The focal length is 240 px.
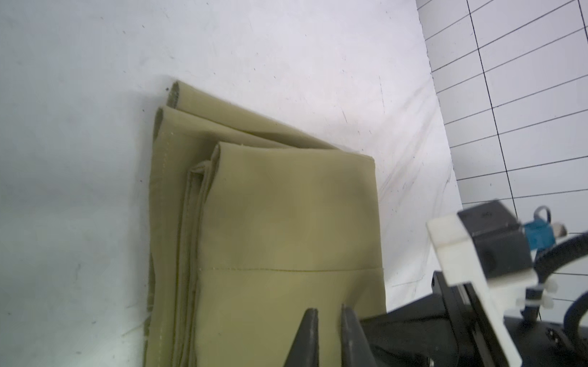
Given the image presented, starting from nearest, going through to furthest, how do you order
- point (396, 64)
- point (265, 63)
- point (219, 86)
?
point (219, 86), point (265, 63), point (396, 64)

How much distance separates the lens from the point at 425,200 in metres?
0.367

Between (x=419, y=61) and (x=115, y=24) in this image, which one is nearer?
(x=115, y=24)

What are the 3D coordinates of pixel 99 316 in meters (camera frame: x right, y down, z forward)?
(-0.091, 0.059, 0.129)

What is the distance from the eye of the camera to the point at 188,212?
5.94 inches

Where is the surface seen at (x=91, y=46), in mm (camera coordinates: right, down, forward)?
(-104, -67, 142)

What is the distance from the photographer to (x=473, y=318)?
158mm

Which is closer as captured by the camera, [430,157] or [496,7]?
[430,157]

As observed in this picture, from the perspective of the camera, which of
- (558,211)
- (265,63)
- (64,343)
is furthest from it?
(558,211)

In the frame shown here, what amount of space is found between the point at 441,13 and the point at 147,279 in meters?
0.744

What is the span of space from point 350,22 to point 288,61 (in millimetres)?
141

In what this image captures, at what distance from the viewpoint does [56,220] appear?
0.410 feet

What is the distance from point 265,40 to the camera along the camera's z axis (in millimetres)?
215

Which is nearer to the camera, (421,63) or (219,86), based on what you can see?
(219,86)

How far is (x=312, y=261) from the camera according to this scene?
0.184 m

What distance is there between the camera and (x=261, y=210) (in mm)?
160

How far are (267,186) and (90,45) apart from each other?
0.114m

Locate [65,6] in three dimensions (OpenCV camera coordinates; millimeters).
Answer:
(-113, -83, 138)

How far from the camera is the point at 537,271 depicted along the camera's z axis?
128 millimetres

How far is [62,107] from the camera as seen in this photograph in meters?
0.132

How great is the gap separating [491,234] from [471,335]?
79 millimetres

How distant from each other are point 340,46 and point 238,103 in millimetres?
166

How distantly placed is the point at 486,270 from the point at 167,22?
238 mm
